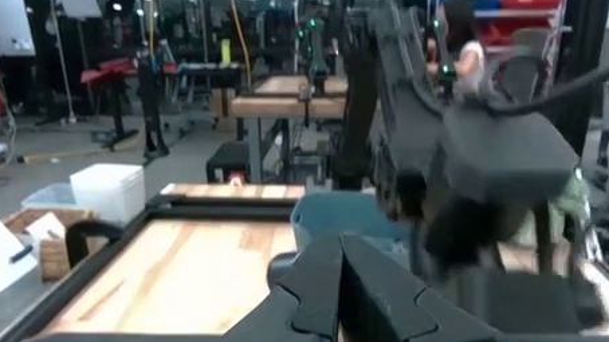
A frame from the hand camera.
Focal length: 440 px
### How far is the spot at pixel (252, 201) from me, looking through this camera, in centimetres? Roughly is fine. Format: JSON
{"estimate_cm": 84}

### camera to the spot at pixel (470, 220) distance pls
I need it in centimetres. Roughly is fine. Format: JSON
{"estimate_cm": 23}

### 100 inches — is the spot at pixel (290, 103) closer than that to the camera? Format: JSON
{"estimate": true}

